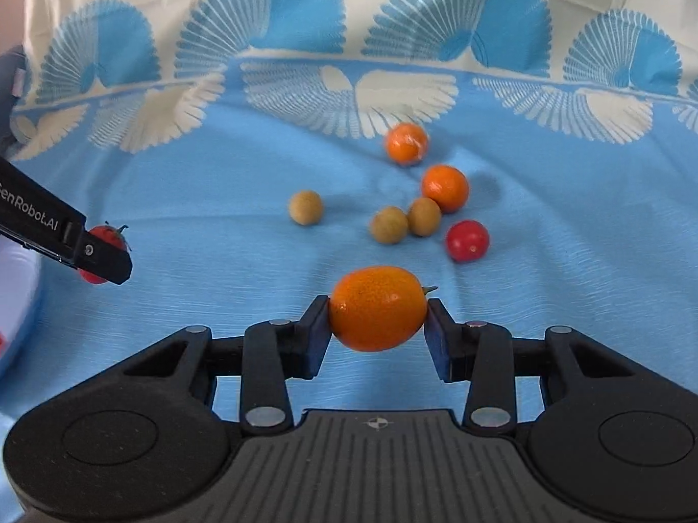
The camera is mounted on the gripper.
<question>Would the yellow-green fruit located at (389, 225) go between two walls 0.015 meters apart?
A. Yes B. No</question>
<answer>B</answer>
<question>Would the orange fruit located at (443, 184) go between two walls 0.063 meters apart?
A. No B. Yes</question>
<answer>B</answer>
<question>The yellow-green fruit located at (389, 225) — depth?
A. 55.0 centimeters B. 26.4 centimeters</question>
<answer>B</answer>
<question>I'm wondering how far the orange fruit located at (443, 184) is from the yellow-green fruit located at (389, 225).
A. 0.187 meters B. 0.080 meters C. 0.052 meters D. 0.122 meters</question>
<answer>C</answer>
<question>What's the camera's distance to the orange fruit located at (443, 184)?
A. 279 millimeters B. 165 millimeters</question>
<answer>A</answer>
